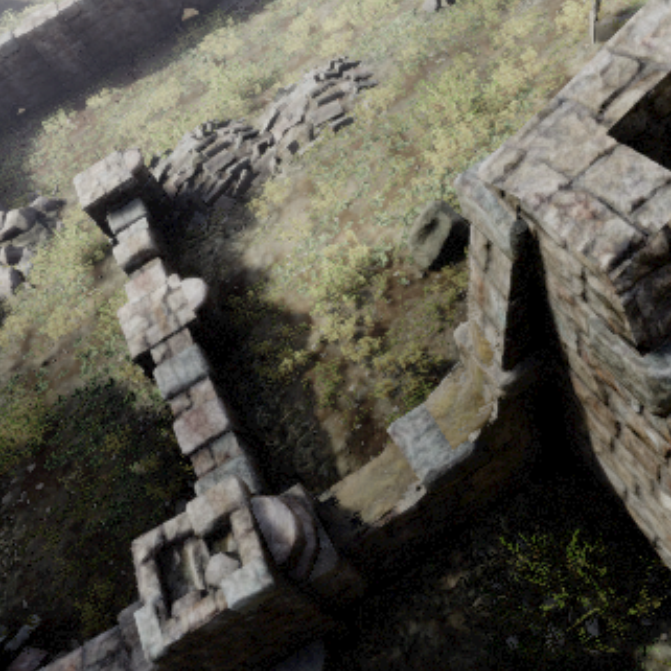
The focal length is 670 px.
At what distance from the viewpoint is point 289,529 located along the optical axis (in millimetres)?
7023

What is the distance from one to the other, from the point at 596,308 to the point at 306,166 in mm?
10876

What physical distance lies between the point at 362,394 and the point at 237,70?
12.6m

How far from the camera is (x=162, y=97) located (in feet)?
63.2

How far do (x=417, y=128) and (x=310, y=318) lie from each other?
15.0 ft

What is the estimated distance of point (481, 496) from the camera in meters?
8.19

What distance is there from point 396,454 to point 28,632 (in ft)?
21.4

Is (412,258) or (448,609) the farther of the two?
(412,258)

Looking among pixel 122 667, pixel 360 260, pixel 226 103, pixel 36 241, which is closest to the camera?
pixel 122 667

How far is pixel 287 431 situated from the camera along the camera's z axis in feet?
35.7

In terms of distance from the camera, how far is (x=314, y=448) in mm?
10450

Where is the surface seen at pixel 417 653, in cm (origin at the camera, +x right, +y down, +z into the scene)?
(92, 362, 824)

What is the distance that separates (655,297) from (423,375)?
597 centimetres

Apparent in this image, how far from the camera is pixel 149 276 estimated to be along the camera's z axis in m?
12.1

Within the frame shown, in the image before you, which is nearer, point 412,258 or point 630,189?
point 630,189

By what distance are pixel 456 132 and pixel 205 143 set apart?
6.55 m

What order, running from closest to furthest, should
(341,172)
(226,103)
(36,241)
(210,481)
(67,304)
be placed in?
(210,481) → (341,172) → (67,304) → (36,241) → (226,103)

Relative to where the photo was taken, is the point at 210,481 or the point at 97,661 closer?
the point at 97,661

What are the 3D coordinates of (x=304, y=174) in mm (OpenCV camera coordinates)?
(-713, -3608, 14512)

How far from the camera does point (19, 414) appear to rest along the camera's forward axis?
43.2ft

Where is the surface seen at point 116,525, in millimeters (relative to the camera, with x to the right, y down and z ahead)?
(-3586, 3034, 11047)

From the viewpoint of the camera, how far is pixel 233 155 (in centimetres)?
1564

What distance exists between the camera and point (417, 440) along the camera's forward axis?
7350mm
